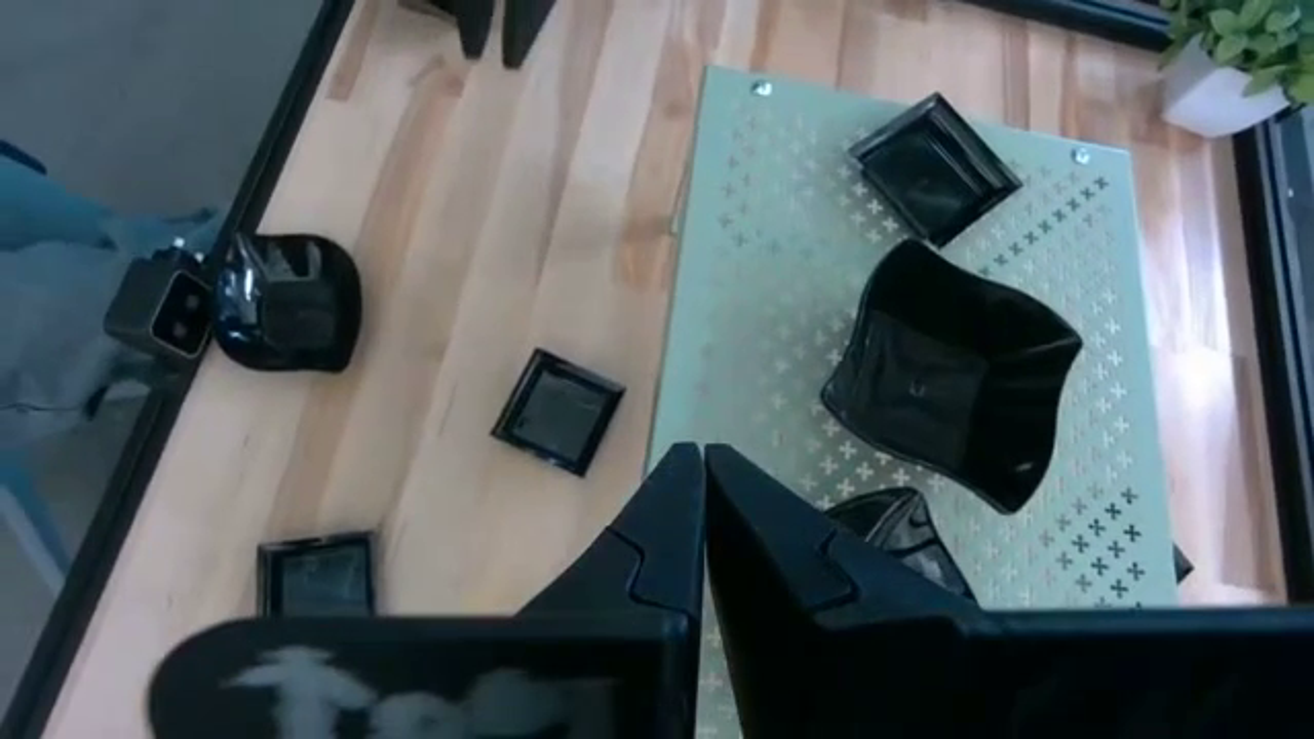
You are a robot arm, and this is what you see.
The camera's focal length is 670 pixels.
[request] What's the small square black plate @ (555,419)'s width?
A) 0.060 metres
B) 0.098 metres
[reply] A)
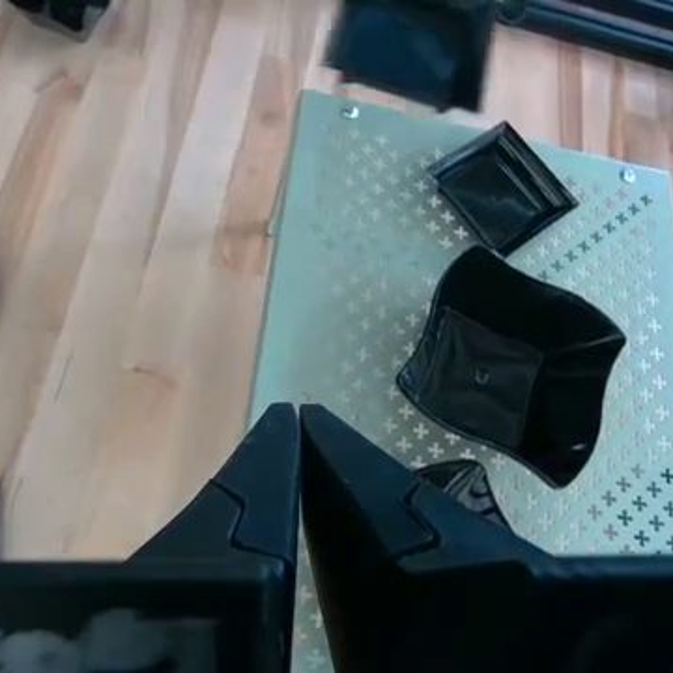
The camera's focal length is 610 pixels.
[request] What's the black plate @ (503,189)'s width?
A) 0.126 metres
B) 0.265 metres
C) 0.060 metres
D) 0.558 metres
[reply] C)
